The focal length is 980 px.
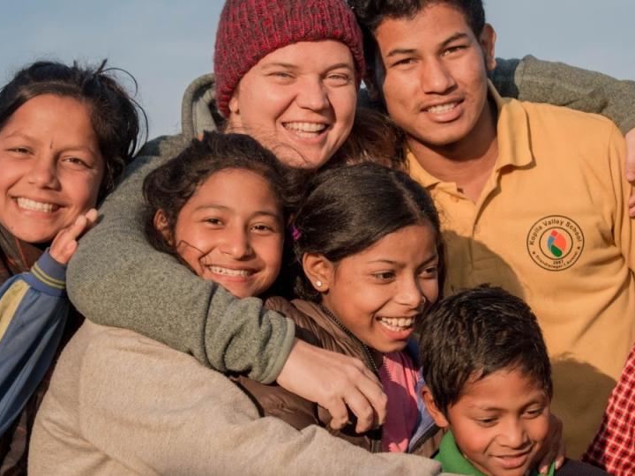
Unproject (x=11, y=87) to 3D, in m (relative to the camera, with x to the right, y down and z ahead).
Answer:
(-1.05, -0.52, 3.43)

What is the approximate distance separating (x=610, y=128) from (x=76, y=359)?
2.14m

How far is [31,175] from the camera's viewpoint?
3.26 m

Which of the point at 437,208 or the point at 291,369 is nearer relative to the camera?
the point at 291,369

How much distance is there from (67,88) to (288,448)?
1.73 m

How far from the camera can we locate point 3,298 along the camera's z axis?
3004 millimetres

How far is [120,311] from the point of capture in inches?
104

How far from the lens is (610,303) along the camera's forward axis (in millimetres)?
3554

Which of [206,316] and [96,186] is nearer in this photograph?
[206,316]

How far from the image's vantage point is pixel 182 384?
2.43 metres

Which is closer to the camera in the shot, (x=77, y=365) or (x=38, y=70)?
(x=77, y=365)

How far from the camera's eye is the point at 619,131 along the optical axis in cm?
370

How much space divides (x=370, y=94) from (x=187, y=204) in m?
1.10

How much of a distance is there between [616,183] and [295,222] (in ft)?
4.22

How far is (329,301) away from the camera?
3.01 meters

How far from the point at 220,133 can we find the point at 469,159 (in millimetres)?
1052

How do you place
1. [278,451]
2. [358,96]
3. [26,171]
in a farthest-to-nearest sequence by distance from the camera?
[358,96], [26,171], [278,451]

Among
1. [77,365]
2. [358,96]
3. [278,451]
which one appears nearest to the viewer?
[278,451]

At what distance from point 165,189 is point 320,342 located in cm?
71

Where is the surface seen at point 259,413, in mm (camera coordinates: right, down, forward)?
(-147, 449, 2515)

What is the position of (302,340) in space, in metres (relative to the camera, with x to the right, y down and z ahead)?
(-0.04, 0.28, 2.65)

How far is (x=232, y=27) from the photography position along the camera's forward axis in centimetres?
347

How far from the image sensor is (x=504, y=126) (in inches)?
145
